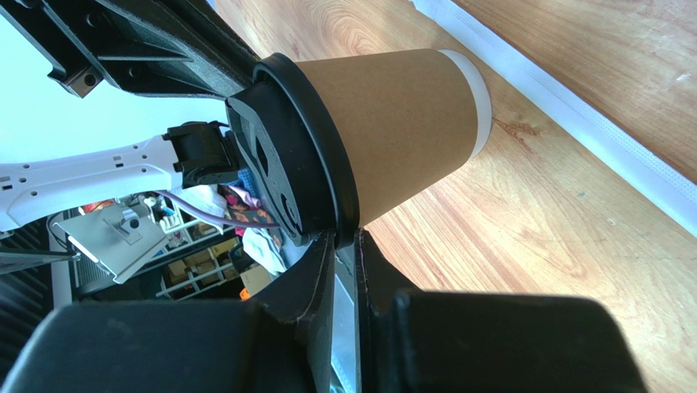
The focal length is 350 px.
**Given point [433, 25] and point [636, 107], return the one closer to the camera.**
point [636, 107]

**How far would I have to move to get from point [29, 25] to point [491, 300] in a straight line in centimetres? Round it. Spell it out.**
twenty-two centimetres

**Work out how far point [32, 32] is from the cup at [402, 124]. Report lengths in centimetres. Round it. Spell it out. If it isn't there, say 'N/A'.**
seventeen centimetres

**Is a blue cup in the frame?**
no

